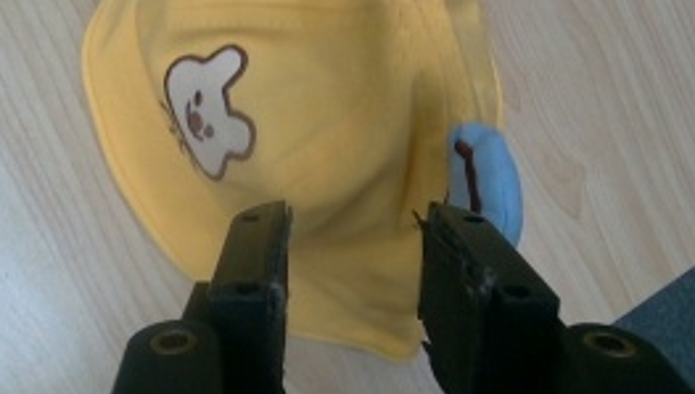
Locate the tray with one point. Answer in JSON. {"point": null}
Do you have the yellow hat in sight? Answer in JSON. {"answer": true}
